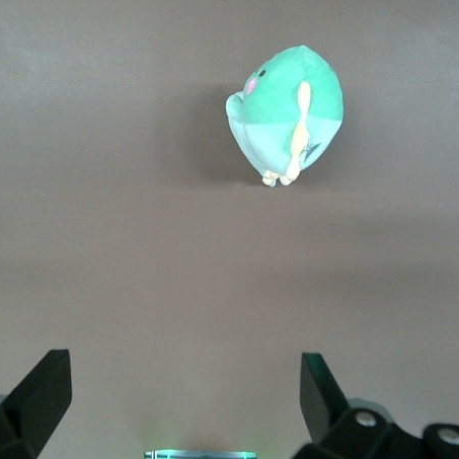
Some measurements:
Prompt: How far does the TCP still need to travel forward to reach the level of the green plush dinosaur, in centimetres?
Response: 22.6 cm

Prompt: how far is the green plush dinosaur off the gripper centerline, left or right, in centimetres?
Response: 8.3 cm right

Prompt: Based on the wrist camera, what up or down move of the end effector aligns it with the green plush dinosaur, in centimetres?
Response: 13.7 cm up

